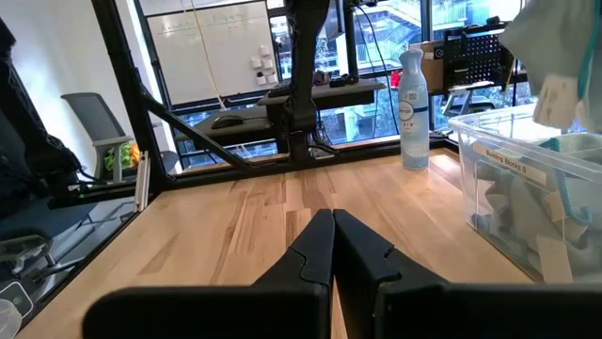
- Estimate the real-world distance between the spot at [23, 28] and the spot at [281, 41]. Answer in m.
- 2.18 m
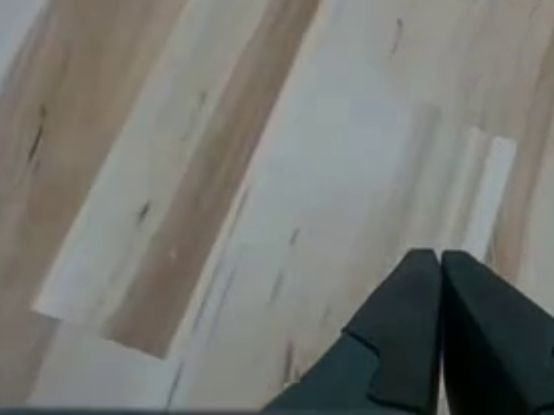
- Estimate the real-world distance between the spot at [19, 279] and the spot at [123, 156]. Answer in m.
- 0.05 m
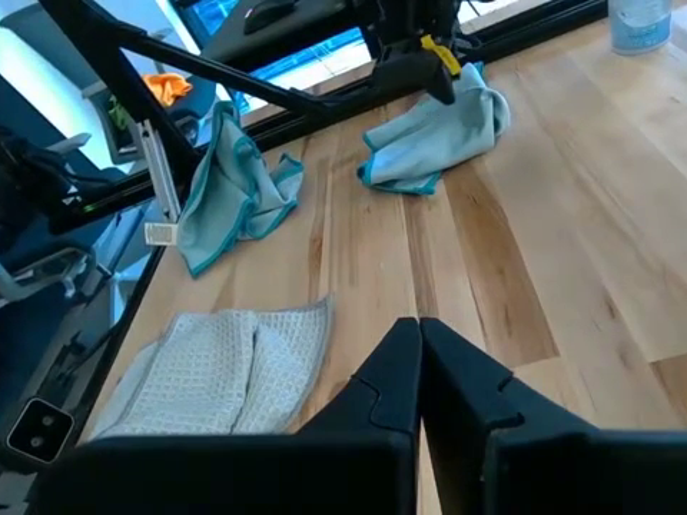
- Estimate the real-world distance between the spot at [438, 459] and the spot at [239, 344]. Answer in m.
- 0.31 m
